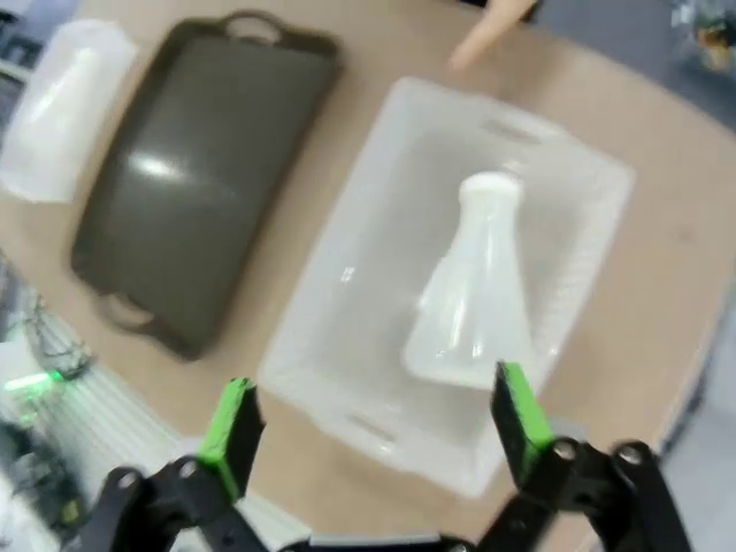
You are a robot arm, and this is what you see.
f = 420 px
Question: What's the range from the camera to the surface at <174, 160> in millimetres? A rough figure will do. Answer in JSON.
Answer: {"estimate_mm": 464}

Question: Straight-line distance, the surface at <626, 230> to the surface at <211, 285> in millimetres? A rough figure will do. Answer in JSON.
Answer: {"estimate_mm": 437}

Question: I need to know: is the surface at <481, 427> over 200 mm from the camera? Answer in JSON.
Answer: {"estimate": true}

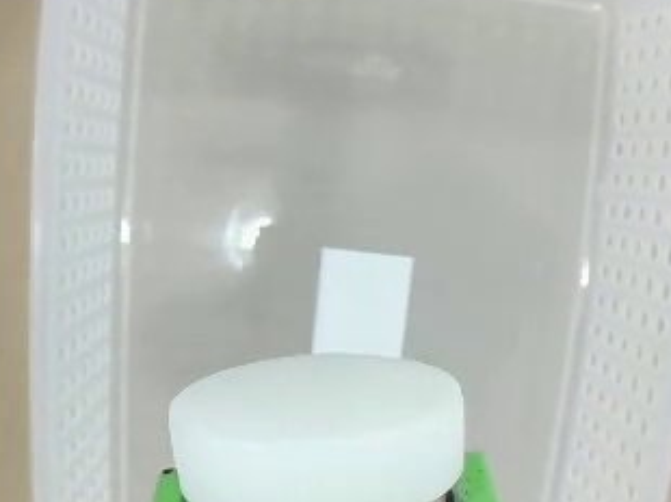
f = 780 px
Question: What's the range from the camera to the surface at <113, 414> in millimetres? A rough figure will do. Answer in JSON.
Answer: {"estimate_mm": 300}

Question: Straight-line distance, the surface at <282, 154> to the surface at <146, 53> in millimetres? A rough figure will do. Answer in JSON.
Answer: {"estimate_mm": 65}

Question: I need to know: is the surface at <648, 295> over 200 mm from the camera? Answer in JSON.
Answer: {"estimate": true}

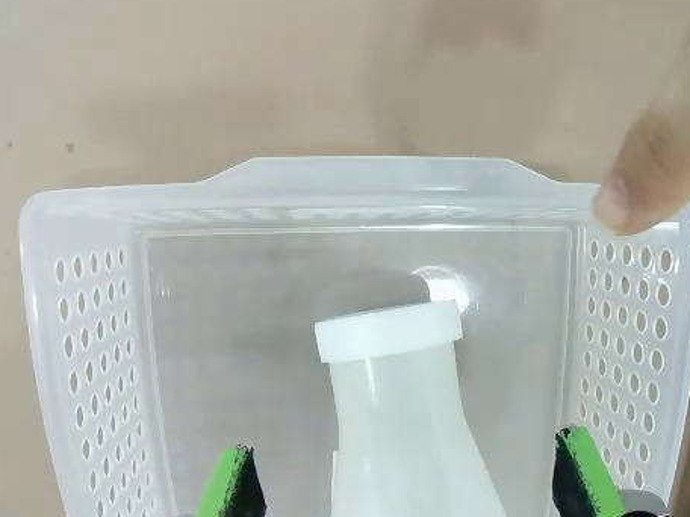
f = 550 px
Question: What's the range from the camera to the surface at <179, 206> in millimetres? A rough figure will do. Answer in JSON.
Answer: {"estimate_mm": 148}

Question: Straight-line distance, the surface at <53, 29> to the surface at <159, 490> in millimetres? A rough figure will do. Answer in JSON.
Answer: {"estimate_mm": 212}

Question: I need to know: is the surface at <159, 490> over 500 mm from the camera? Answer in JSON.
Answer: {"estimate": false}

